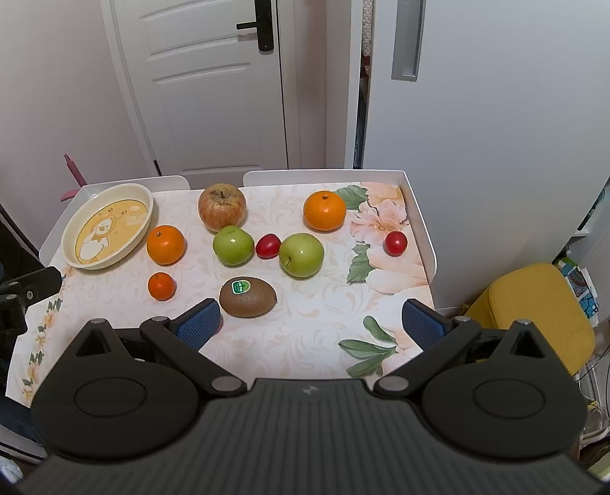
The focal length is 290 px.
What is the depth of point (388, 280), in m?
0.354
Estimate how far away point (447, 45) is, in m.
0.351
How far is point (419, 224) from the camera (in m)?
0.381
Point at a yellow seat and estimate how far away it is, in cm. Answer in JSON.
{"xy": [534, 293], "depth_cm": 66.3}
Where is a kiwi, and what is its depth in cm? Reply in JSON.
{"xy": [244, 296], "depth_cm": 30.6}
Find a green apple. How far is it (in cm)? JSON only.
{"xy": [301, 251], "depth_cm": 33.6}
